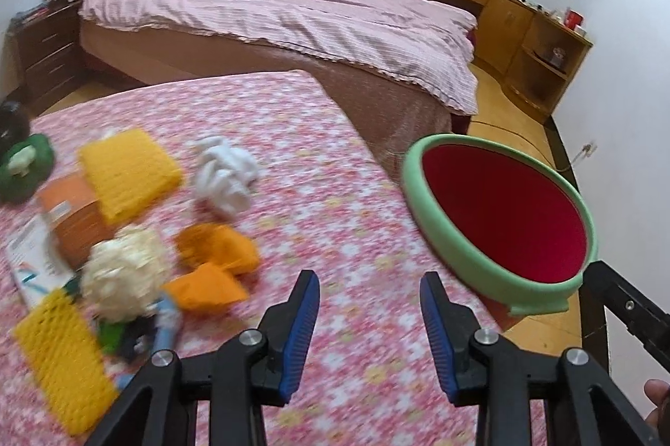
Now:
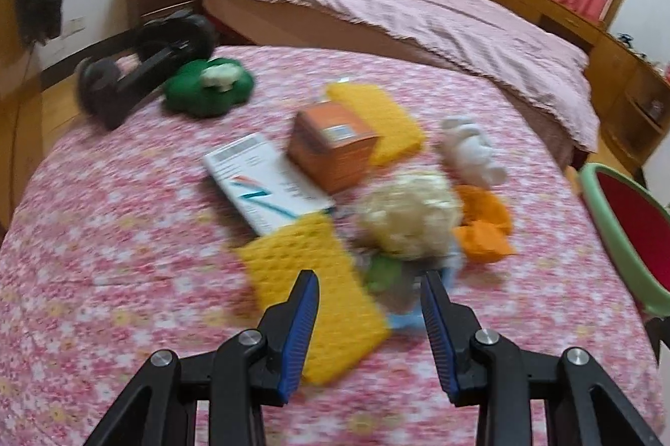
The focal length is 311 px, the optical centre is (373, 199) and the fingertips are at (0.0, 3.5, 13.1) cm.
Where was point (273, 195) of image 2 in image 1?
[38, 276]
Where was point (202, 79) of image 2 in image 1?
[8, 169]
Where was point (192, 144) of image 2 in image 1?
[10, 232]
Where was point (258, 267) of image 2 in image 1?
[24, 342]
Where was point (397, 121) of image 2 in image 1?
[139, 169]
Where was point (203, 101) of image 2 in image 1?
[14, 188]
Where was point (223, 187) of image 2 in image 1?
[15, 274]
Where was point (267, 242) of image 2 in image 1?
[26, 322]
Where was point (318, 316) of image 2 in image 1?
[64, 380]
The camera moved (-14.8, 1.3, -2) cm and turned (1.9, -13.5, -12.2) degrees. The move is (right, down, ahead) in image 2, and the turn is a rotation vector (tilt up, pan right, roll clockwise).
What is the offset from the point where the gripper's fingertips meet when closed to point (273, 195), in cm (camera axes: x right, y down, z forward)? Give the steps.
Match in image 1: (38, 276)
Lens distortion: too large to triangulate
Depth: about 18.5 cm
Right of the camera: about -6.2 cm
Down from the camera: about -0.3 cm
From the fingertips = (right, down, depth) - fingertips = (-6.2, -0.3, 18.5) - (0.0, 3.5, 13.1) = (-6.2, -3.8, 5.4) cm
Between the fingers? no
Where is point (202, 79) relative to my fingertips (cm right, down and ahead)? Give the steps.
Match in image 1: (8, 169)
Lens distortion: too large to triangulate
Depth: about 23.0 cm
Right of the camera: about -15.2 cm
Down from the camera: about -10.7 cm
From the fingertips = (right, down, depth) - fingertips = (-15.2, -10.7, 23.0) - (0.0, 3.5, 13.1) = (-15.2, -14.2, 9.9) cm
Between the fingers? no
